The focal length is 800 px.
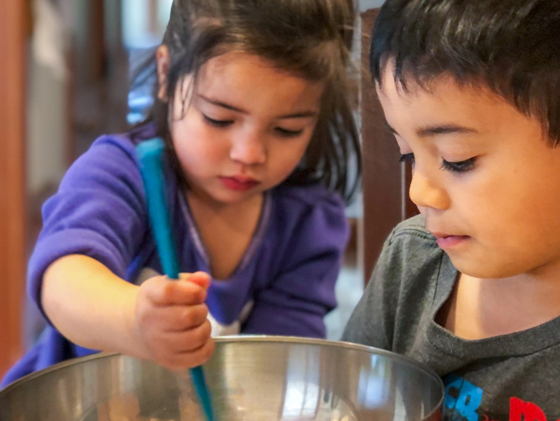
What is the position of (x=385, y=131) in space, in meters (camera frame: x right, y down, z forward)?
(0.10, -0.07, 0.75)

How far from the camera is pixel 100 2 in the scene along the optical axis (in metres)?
1.73

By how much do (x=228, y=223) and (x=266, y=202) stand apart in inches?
2.4

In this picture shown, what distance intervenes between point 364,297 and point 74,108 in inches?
45.3

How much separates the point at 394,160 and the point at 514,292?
176 mm

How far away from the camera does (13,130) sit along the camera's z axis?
1.64 meters

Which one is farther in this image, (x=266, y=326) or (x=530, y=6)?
(x=266, y=326)

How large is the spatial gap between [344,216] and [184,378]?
472mm

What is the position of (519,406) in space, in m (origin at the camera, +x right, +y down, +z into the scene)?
(0.18, 0.15, 0.61)

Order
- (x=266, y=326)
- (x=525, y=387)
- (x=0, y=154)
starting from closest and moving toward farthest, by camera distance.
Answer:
(x=525, y=387), (x=266, y=326), (x=0, y=154)

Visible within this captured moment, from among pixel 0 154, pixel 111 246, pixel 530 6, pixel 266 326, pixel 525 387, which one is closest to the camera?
pixel 530 6

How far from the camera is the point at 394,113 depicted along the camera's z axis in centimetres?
57

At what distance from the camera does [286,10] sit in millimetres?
883

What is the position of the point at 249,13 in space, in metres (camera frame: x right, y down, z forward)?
(-0.03, -0.21, 0.88)

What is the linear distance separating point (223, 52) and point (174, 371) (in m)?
0.36

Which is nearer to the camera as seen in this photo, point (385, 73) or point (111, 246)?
point (385, 73)

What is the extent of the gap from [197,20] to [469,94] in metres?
0.45

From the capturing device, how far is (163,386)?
2.29ft

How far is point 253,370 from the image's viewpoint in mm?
695

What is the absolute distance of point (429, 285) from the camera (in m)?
0.71

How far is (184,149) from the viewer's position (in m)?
0.93

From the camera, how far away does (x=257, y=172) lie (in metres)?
0.92

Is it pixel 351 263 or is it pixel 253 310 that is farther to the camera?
pixel 351 263
